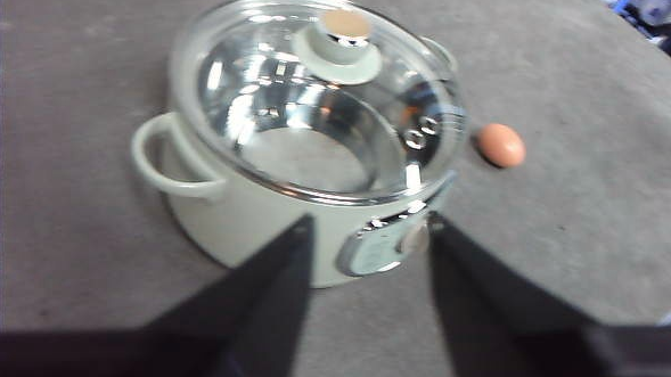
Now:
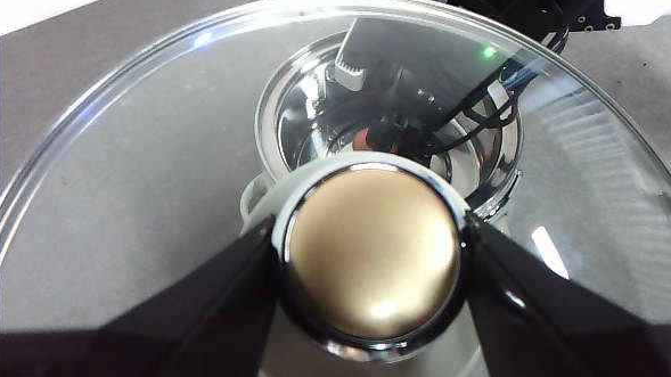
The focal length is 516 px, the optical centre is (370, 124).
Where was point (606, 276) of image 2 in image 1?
hidden
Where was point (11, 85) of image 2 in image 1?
out of view
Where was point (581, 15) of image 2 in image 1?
moved
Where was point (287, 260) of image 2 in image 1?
moved
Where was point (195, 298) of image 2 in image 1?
on the gripper
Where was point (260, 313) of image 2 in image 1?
on the gripper
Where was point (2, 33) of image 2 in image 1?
out of view
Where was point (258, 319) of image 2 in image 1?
on the gripper
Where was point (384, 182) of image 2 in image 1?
moved
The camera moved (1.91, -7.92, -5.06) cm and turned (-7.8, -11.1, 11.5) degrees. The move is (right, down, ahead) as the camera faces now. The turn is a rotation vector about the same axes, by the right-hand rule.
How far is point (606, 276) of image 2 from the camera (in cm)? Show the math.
In image 1: hidden, so can't triangulate
Estimated depth ~ 51.6 cm
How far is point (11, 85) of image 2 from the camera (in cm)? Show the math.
In image 1: out of view, so can't triangulate
Estimated depth ~ 66.4 cm
